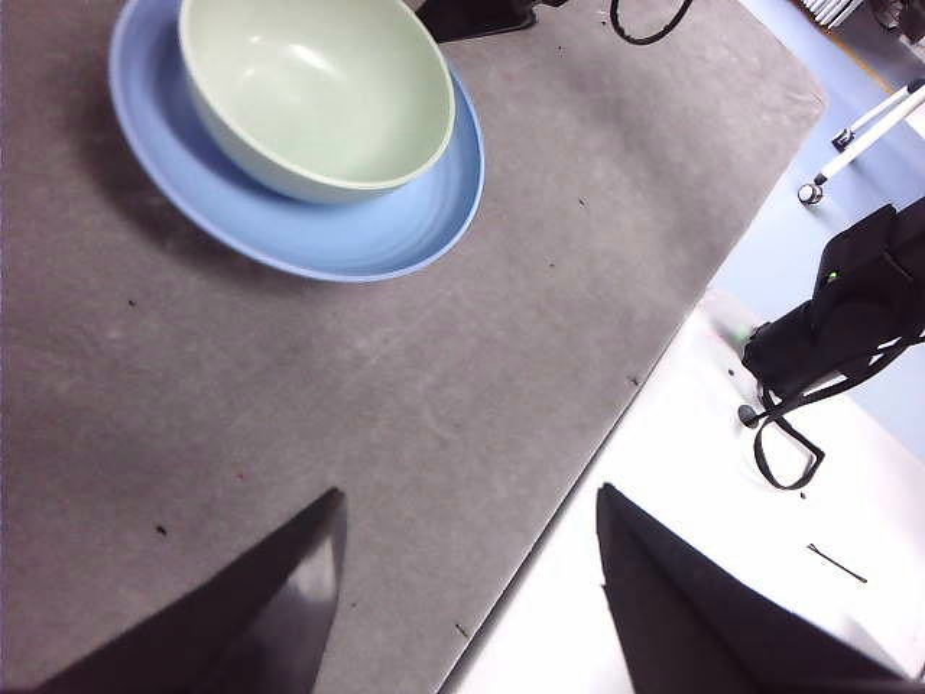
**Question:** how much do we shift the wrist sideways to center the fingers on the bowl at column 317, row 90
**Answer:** Left: 4.3 in.

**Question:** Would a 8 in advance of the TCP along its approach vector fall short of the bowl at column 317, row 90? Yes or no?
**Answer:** Yes.

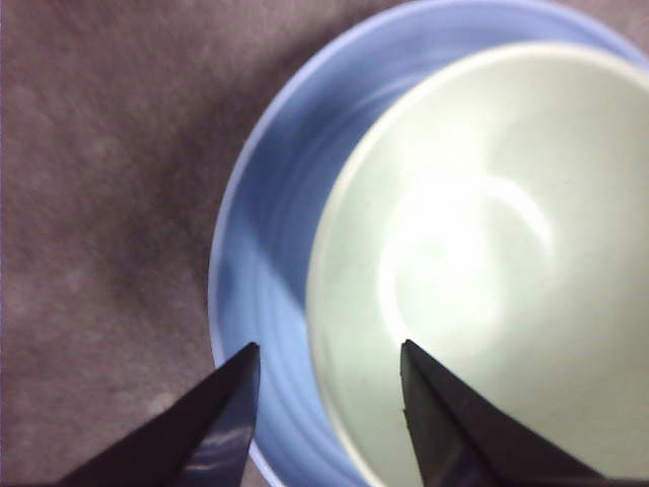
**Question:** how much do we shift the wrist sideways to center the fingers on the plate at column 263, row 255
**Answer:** Left: 1.0 in.

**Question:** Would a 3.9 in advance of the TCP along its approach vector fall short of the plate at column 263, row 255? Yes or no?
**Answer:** No.

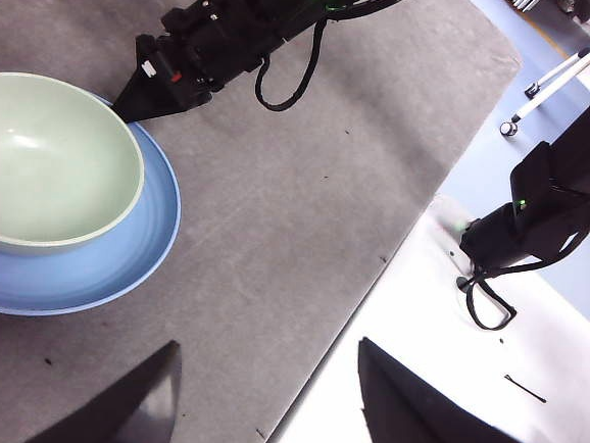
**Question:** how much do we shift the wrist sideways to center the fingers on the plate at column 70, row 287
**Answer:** Left: 5.2 in.

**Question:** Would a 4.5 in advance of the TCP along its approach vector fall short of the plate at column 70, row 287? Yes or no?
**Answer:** Yes.

